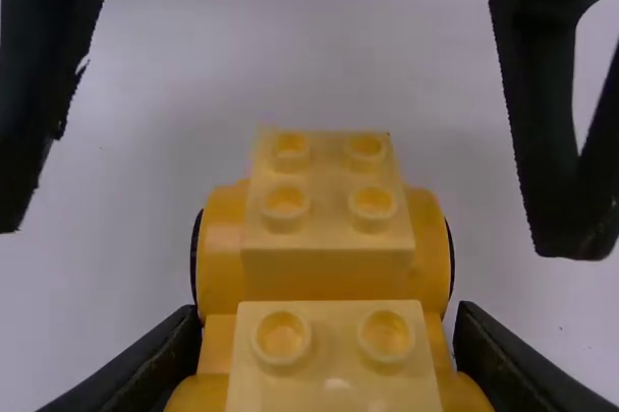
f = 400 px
I need to line up with the block at [313, 359]. How far sideways? (Unit: mm) Reply in plain English.
Approximately 3 millimetres to the left.
